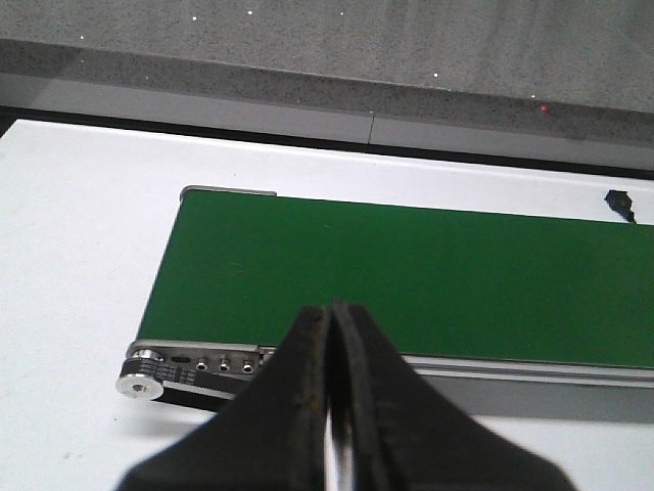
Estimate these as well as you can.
- If you stretched a string from the point at x=228, y=418 straight to the point at x=53, y=167, how long would it be (meters)? No need to be exact. Just the number.
= 0.54
- Relative to the camera, is the point at x=481, y=450 farther off than the point at x=53, y=167?
= nope
- Which is the more faraway one, the point at x=610, y=207 or the point at x=228, y=418?
= point at x=610, y=207
- Quick one: depth of the point at x=558, y=88 (meters)? No need to be exact. Just the number.
= 0.58
- Estimate how far from the lens the point at x=518, y=258 is. I need it in meters. No need to be exact. Just the number.
= 0.41
- distance camera the point at x=50, y=394
I need it in meters. No need to be exact. Just the number.
= 0.35
- I want to know how far the point at x=518, y=258 is from the point at x=558, y=88. I need it in meters. No need to be exact. Just the number.
= 0.28
